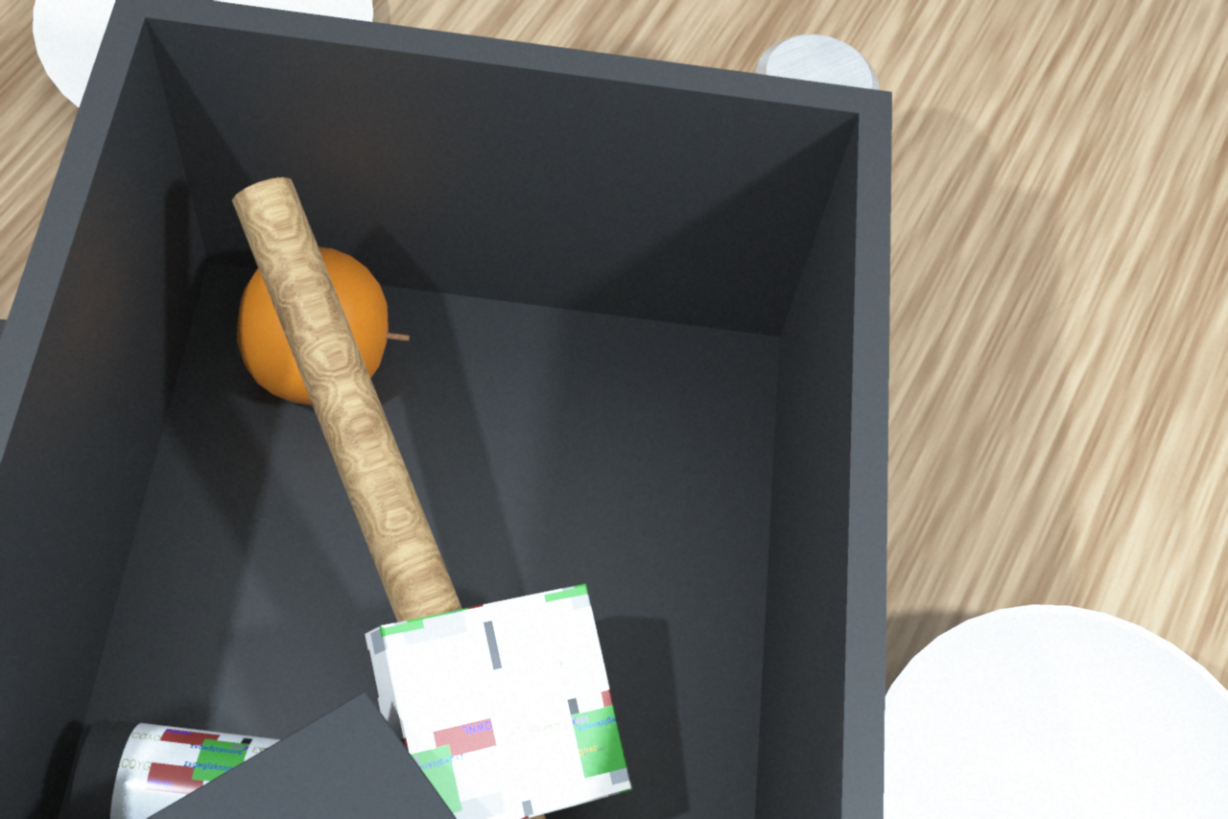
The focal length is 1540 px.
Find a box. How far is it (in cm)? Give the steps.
Position in the image: (504, 704)
Opposite edges: (397, 734), (608, 687)
Span in the image = √((608 - 397)² + (734 - 687)²) = 216 px
Physical span ≈ 8.2 cm
Distance from the camera = focal length × physical span / span in the image = 1540 × 8.2 / 216 = 58.5 cm
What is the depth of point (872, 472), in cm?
51.7
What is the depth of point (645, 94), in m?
0.59
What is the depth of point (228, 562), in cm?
65.9
